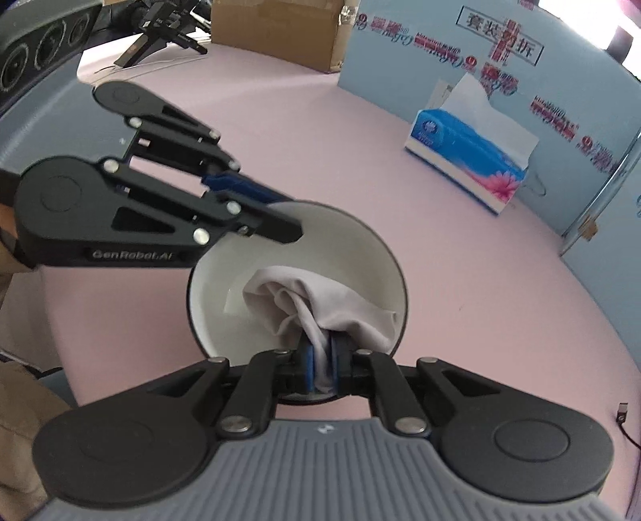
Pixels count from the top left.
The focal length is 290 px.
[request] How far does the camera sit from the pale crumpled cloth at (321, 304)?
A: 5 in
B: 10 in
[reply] A: 5 in
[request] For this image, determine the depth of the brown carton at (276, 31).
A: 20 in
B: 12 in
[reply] A: 20 in
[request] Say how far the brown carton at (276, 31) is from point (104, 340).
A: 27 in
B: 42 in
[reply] A: 27 in
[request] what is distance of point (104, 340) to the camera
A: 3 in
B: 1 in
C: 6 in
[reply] C: 6 in
